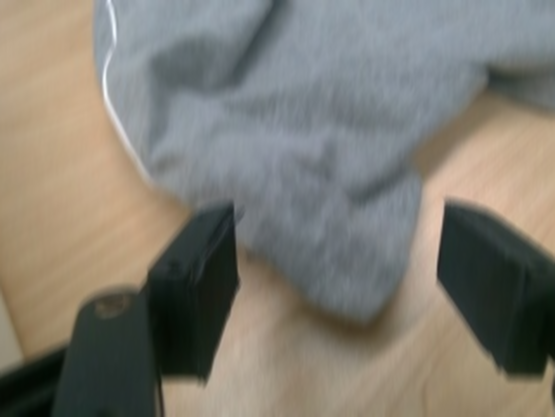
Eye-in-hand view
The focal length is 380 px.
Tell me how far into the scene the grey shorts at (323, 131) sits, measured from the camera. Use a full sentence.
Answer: The photo places the grey shorts at (323, 131) at a depth of 15 centimetres.
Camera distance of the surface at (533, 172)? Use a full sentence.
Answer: By my estimate, the surface at (533, 172) is 14 centimetres from the camera.
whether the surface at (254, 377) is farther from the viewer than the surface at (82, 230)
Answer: Nope
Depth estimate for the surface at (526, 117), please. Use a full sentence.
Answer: The distance between the camera and the surface at (526, 117) comes out to 16 centimetres.
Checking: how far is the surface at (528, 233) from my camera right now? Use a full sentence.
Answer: The surface at (528, 233) is at a depth of 13 centimetres.
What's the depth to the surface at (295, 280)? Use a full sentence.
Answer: From the lens, the surface at (295, 280) is about 12 centimetres away.
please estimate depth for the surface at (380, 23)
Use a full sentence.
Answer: By my estimate, the surface at (380, 23) is 21 centimetres from the camera.
